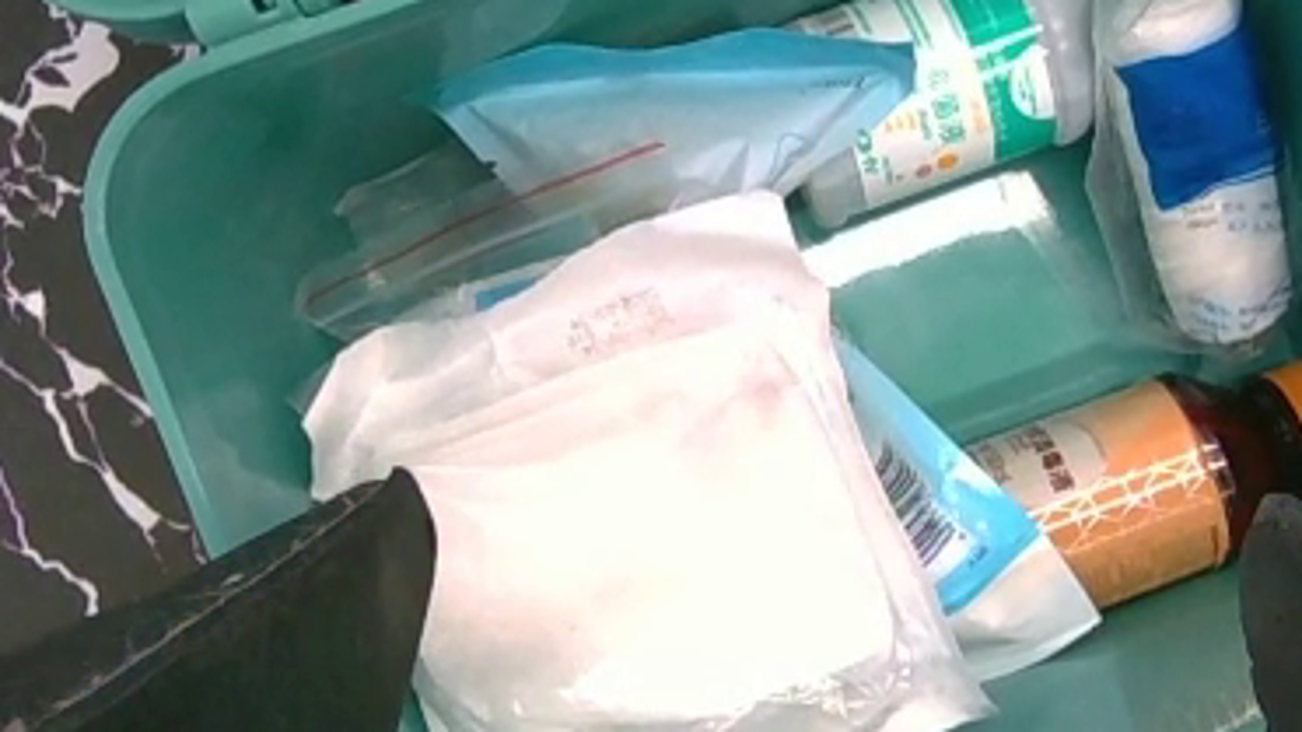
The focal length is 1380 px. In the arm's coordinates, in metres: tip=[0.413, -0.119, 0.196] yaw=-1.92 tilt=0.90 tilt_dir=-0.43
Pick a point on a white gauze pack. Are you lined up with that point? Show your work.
White gauze pack: at (684, 621)
Where the gripper would land if lowered straight down: (784, 458)
Gap right in the image ≈ -0.017 m
Gap up in the image ≈ -0.027 m
Image right, in the arm's axes = (cos(yaw), sin(yaw)) = (cos(-1.92), sin(-1.92)) = (-0.342, -0.940)
Image up, in the arm's axes = (-sin(yaw), cos(yaw)) = (0.940, -0.342)
Move = gap right · image right + gap up · image up = -0.017 · (-0.342, -0.940) + (-0.027) · (0.940, -0.342) = (-0.020, 0.025) m
Goal = tip + move = (0.413, -0.119) + (-0.020, 0.025) = (0.393, -0.094) m
Length of the move = √((-0.020)² + 0.025²) = 0.032 m
Lined up (within 0.02 m)? 0.032 ≥ 0.02, so no
